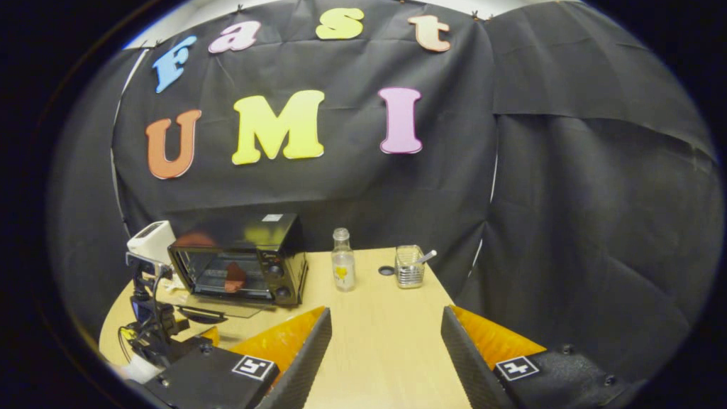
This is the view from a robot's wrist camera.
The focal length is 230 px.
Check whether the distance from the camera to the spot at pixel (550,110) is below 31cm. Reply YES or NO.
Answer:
NO
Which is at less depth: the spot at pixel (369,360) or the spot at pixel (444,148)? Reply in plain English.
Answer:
Comparing how far the spot at pixel (369,360) and the spot at pixel (444,148) are from the camera, the nearer is the spot at pixel (369,360).
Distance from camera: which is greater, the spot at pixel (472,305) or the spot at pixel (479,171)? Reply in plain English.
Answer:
Between the spot at pixel (472,305) and the spot at pixel (479,171), the greater distance from the camera belongs to the spot at pixel (472,305).
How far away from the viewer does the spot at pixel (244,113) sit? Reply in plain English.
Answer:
The distance between the lens and the spot at pixel (244,113) is 72.7cm.
